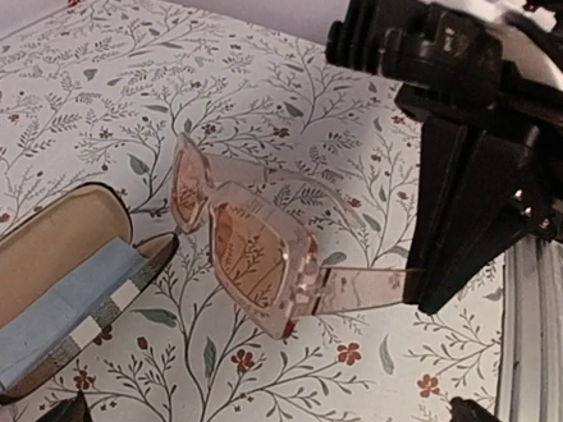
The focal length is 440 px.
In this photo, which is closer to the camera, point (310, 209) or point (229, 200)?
point (229, 200)

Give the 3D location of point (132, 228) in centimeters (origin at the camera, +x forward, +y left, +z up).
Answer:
(31.0, 11.0, -1.3)

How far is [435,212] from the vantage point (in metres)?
0.170

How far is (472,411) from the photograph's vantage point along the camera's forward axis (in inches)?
3.29

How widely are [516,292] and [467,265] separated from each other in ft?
0.763

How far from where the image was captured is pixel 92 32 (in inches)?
22.17

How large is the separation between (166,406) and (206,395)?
2.6 cm

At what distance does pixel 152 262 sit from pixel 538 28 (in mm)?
229

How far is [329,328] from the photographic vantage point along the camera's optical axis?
302 mm

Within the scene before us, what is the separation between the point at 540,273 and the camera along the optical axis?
379 millimetres

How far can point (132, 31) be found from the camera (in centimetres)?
58.0

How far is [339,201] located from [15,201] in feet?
0.945

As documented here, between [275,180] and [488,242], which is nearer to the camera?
[488,242]

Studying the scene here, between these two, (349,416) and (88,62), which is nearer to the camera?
(349,416)

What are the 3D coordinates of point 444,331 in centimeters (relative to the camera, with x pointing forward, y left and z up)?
(31.5, -12.7, -9.4)

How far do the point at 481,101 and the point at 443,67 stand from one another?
0.026 meters

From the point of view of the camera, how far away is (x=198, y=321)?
287 millimetres

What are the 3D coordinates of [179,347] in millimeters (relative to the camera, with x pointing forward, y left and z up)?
(270, 66, -89)

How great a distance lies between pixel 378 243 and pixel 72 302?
0.811ft

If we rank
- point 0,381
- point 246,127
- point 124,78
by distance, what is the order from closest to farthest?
point 0,381, point 246,127, point 124,78

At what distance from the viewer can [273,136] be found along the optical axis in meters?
0.449

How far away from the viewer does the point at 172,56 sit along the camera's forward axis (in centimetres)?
53.8

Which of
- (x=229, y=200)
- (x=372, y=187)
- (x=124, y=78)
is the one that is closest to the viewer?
(x=229, y=200)
